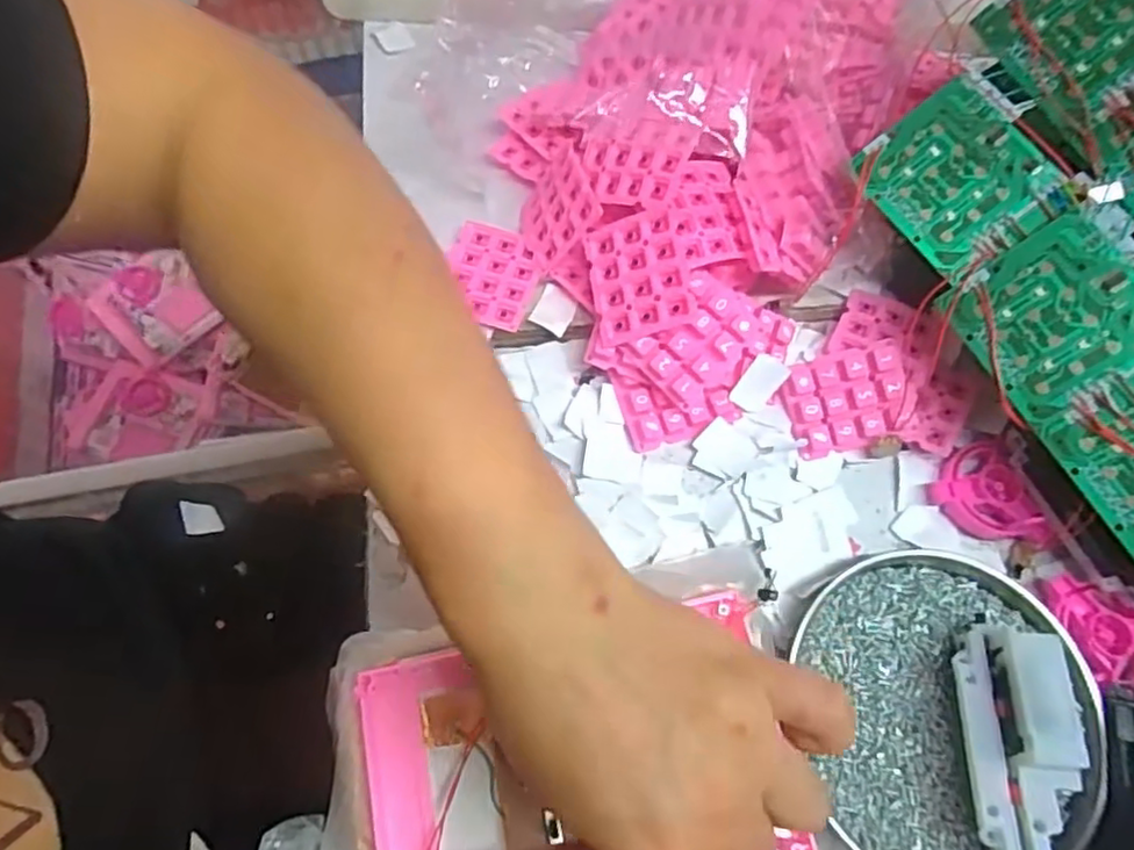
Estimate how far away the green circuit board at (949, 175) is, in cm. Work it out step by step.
Endpoints: (907, 114), (1012, 246)
True span ≈ 8.0 cm
Span in pixels = √((1012 − 907)² + (246 − 114)²) = 169 px
Focal length ≈ 740 px
Depth = focal length × true span / span in pixels = 740 × 8.0 / 169 = 35.0 cm
